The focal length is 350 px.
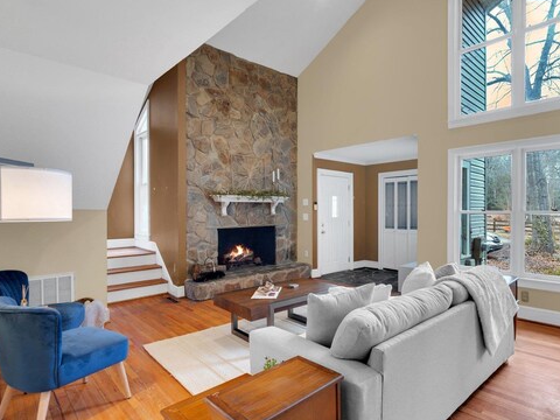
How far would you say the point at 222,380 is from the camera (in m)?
2.67

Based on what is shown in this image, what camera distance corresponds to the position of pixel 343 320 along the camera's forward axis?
1649 millimetres

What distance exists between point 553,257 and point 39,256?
5520 mm

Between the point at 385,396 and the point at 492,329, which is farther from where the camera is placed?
the point at 492,329

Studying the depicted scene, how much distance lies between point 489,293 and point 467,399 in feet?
2.40

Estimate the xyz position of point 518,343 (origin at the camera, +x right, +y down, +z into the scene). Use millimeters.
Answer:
(2304, 1289, 3139)

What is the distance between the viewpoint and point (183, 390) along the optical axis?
2577mm

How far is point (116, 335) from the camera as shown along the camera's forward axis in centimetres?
246

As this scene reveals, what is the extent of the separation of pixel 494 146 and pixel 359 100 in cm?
223

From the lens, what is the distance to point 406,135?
16.0 ft

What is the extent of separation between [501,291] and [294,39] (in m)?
5.09

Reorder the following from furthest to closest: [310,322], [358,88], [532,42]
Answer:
1. [358,88]
2. [532,42]
3. [310,322]

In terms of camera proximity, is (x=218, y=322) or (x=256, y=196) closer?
(x=218, y=322)

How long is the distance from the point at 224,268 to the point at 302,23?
4.15 m

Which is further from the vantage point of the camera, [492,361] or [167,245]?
[167,245]

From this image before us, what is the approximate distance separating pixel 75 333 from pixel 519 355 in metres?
3.58

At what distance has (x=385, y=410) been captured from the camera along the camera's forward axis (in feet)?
4.99

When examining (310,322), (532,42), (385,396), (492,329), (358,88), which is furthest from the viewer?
(358,88)

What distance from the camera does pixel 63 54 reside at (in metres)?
2.53

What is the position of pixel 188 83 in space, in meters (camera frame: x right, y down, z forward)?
(-1.34, -1.89, 5.31)

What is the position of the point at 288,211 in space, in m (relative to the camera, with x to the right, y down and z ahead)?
(0.19, 0.04, 6.54)

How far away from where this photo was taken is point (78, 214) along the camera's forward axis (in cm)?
393

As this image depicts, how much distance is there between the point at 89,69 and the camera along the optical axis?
8.86 feet
